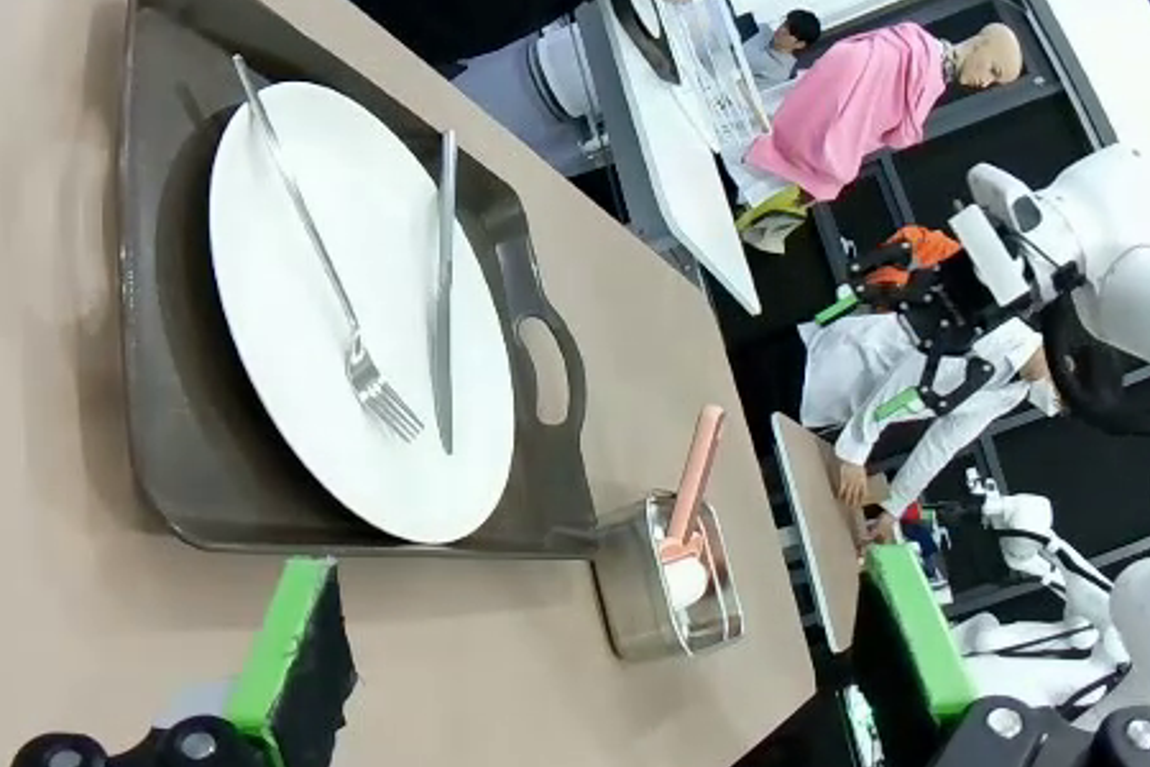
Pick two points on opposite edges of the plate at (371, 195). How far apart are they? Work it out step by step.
Physical size ≈ 24.7 cm
Opposite edges: (262, 92), (459, 536)
Size in the image = √((459 - 262)² + (536 - 92)²) = 486 px
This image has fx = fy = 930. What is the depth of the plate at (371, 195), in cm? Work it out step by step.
Distance from the camera = focal length · physical size / size in the image = 930 · 24.7 / 486 = 47.3 cm
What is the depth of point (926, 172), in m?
4.566
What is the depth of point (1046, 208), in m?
0.684
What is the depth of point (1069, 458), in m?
4.179
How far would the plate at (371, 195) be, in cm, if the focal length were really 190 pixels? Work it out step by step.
Distance from the camera = focal length · physical size / size in the image = 190 · 24.7 / 486 = 9.7 cm
